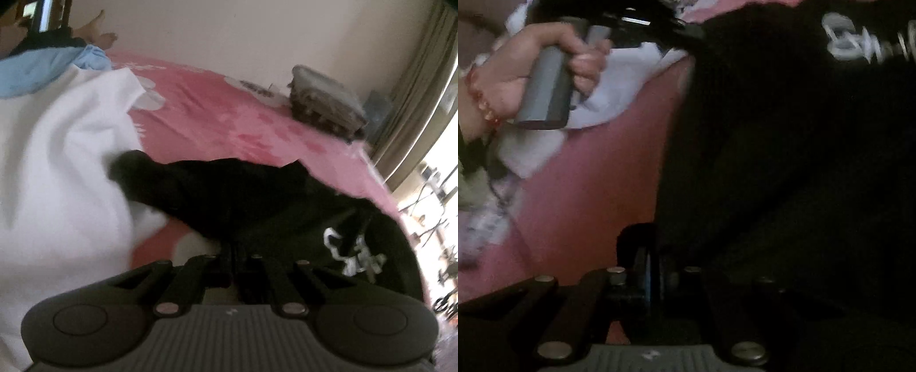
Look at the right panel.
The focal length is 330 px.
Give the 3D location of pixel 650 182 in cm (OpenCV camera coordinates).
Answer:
(-3.6, -0.4, 32.4)

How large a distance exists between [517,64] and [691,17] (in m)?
0.446

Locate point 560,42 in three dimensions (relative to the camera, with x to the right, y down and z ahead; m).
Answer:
(-0.108, -0.128, 0.255)

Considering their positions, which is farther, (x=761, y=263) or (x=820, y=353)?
(x=761, y=263)

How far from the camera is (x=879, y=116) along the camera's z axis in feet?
0.769

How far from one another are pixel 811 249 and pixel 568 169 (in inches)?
12.97

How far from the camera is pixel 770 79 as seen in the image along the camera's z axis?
1.069 ft

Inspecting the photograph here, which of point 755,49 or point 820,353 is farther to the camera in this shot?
point 755,49

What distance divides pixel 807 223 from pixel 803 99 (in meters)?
0.134

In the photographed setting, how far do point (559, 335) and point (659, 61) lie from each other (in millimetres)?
445

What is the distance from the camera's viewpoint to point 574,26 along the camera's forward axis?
0.269 meters

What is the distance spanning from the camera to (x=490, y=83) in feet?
0.802

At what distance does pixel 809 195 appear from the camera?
221 millimetres

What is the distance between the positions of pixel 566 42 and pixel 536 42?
0.027 metres

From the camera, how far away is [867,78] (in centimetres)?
26.7

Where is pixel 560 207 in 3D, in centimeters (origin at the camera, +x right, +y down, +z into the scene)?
(-14.8, 2.6, 36.5)

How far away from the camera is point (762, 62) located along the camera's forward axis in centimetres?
35.1

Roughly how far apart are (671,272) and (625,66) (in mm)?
391

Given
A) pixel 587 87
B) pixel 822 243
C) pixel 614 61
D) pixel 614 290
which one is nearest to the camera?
pixel 614 290

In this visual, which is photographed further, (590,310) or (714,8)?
(714,8)

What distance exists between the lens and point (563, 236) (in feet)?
1.070

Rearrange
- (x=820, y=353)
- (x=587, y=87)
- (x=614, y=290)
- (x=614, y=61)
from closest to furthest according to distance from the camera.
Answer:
(x=820, y=353)
(x=614, y=290)
(x=587, y=87)
(x=614, y=61)

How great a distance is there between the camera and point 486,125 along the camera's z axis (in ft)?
0.845
